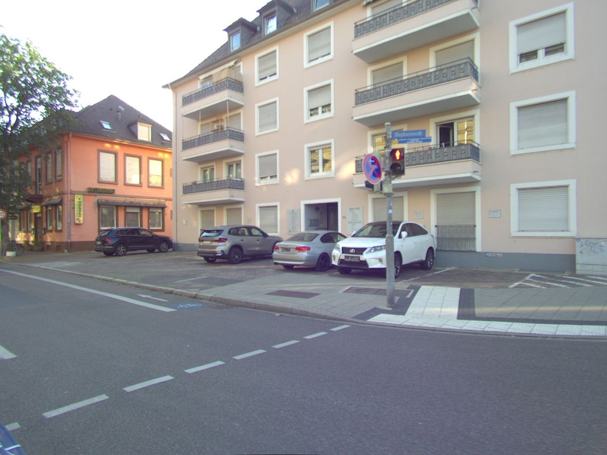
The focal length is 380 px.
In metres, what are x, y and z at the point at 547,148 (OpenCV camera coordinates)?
(7.70, -2.42, 12.43)

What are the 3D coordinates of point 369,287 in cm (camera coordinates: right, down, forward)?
(169, 150, 989)

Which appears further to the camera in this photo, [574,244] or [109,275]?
[109,275]

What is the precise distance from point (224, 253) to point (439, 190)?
28.4ft

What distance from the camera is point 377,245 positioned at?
10.8 m

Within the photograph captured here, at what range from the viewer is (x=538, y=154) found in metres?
12.6

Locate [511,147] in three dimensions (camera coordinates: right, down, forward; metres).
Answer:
(6.93, -2.61, 13.08)

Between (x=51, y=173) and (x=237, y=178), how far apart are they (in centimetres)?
1583

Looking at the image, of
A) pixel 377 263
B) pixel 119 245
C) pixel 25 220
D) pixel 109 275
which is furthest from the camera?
pixel 25 220

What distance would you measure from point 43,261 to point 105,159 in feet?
31.0

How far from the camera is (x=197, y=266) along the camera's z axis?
51.4 feet

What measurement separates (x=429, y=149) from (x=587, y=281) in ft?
20.5

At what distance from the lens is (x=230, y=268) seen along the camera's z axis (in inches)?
570

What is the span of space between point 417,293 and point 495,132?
764 centimetres

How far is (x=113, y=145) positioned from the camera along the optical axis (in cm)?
2838

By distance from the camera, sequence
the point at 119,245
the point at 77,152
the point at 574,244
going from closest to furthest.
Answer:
1. the point at 574,244
2. the point at 119,245
3. the point at 77,152

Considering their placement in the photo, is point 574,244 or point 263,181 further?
point 263,181

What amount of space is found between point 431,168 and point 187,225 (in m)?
16.5

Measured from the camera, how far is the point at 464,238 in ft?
46.1

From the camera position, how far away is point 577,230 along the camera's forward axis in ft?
39.3

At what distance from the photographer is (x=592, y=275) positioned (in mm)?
11339

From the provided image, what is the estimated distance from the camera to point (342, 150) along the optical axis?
17.1 meters

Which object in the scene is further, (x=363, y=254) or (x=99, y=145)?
(x=99, y=145)
